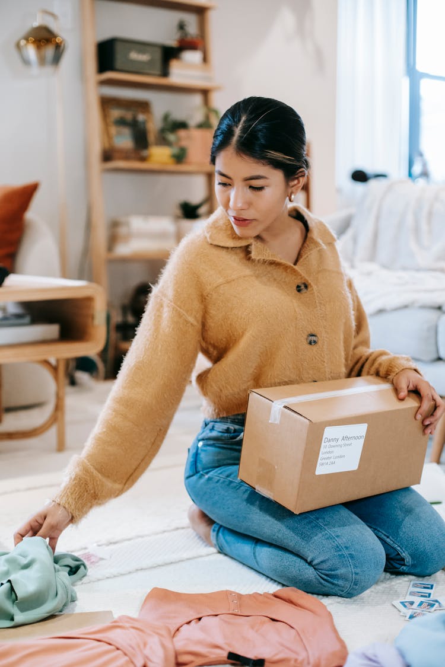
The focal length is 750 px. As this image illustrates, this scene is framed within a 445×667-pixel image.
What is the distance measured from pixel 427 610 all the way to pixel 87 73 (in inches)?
105

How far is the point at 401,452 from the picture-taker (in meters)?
1.37

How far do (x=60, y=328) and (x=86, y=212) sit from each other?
122 cm

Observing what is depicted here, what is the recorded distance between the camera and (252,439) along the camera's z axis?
1.31m

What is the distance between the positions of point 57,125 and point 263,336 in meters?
2.24

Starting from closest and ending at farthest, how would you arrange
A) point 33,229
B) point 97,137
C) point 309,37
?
point 33,229 < point 97,137 < point 309,37

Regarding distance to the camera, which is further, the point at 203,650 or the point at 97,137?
the point at 97,137

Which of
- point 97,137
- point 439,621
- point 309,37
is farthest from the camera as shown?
point 309,37

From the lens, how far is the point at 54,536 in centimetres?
124

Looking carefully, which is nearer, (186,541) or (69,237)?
(186,541)

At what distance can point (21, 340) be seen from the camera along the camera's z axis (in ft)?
6.98

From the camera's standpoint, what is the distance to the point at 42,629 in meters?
1.17

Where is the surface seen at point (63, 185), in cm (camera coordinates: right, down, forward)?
(-67, -62, 314)

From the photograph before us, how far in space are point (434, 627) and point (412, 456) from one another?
1.28 ft

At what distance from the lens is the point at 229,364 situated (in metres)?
1.38

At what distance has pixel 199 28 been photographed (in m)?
3.63

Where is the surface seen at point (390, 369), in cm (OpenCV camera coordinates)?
(33, 7, 146)

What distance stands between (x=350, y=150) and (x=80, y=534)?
3.30 m

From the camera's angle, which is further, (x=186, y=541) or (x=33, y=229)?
(x=33, y=229)

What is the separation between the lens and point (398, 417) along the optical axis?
4.36ft

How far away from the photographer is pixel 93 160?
3229 mm

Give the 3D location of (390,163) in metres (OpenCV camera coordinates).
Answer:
(1.00, -1.00, 4.44)

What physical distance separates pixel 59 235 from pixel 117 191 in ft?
1.19
